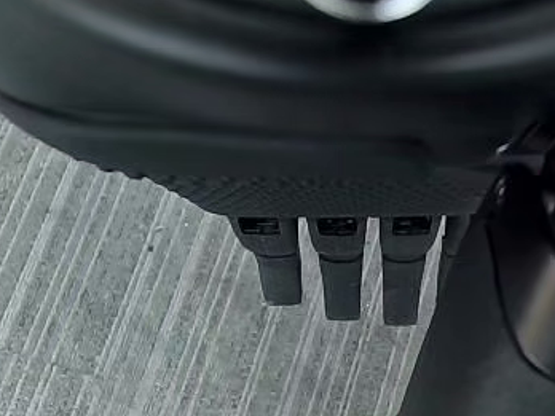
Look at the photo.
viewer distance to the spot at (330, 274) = 17.4 cm
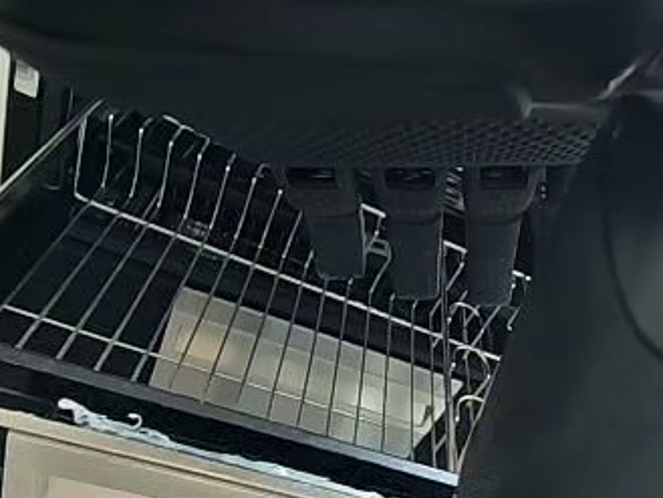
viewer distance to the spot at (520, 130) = 7.2 cm
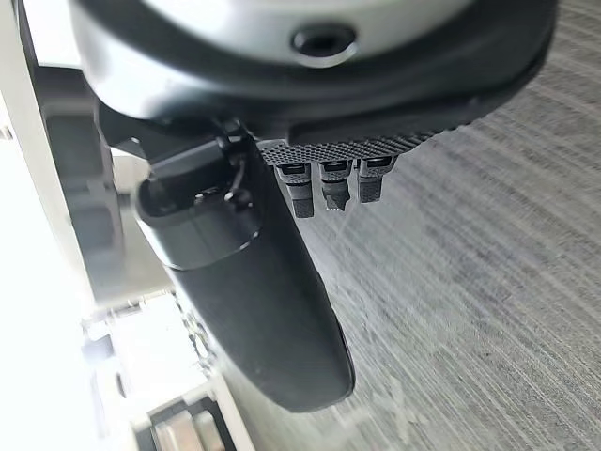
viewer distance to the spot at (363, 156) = 9.7 cm
